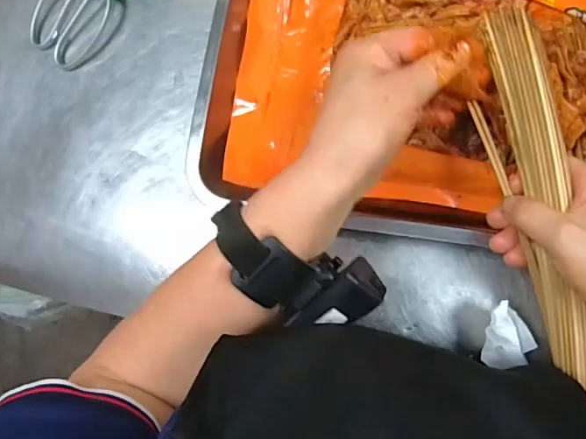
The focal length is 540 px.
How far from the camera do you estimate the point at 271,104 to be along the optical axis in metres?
0.44

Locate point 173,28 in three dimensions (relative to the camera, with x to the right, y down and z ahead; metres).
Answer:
(-0.111, -0.177, 0.470)

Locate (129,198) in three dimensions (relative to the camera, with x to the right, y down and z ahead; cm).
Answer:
(-14.3, -1.9, 45.8)

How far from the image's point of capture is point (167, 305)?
0.977ft

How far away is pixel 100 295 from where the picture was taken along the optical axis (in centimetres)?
46.4

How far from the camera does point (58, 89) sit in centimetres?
48.6

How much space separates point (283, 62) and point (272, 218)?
0.661 ft

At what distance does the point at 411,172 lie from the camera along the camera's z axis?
39.8cm

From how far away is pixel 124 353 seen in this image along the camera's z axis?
0.29 m

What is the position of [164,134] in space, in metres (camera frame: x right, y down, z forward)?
(-0.113, -0.075, 0.463)

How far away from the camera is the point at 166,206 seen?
1.482 feet

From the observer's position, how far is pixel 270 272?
0.967ft

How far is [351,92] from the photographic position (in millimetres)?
284
